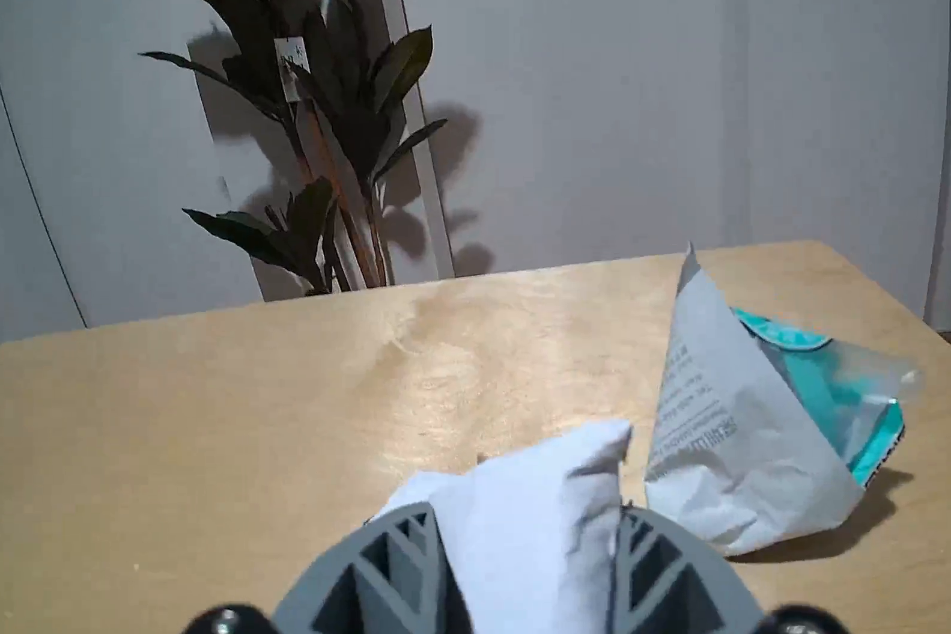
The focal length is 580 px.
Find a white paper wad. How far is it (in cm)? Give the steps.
Pixel: (742, 468)
Opposite edges: (645, 473), (779, 376)
Span in the image = sqrt((779 - 645)**2 + (473 - 376)**2) = 165 px
True span ~ 5.7 cm
Depth = focal length * true span / span in the image = 580 * 5.7 / 165 = 20.0 cm
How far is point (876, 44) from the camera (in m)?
1.219
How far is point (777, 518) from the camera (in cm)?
18.8
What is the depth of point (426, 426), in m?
0.301
